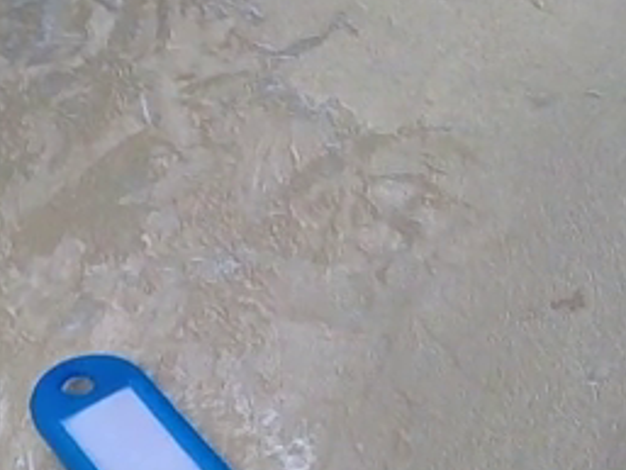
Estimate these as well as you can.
[request] Which one's further back, the spot at pixel (274,373) or the spot at pixel (434,101)? Use a full sentence.
[reply] Checking the spot at pixel (274,373) against the spot at pixel (434,101), the farther from the camera turns out to be the spot at pixel (434,101).
[request] Say which is more distant from the camera: the spot at pixel (415,178) or the spot at pixel (566,371). Use a full sentence.
[reply] In terms of distance to the camera, between the spot at pixel (415,178) and the spot at pixel (566,371) the larger belongs to the spot at pixel (415,178).
[request] Depth of the spot at pixel (522,320) from the viewer? (Unit: metres) Round it. Use a full sentence.
[reply] From the look of it, the spot at pixel (522,320) is 0.17 metres from the camera.
[request] depth of the spot at pixel (466,398)
(Unit: metres) Round it. Use a full sentence.
[reply] The spot at pixel (466,398) lies at roughly 0.16 metres from the camera.
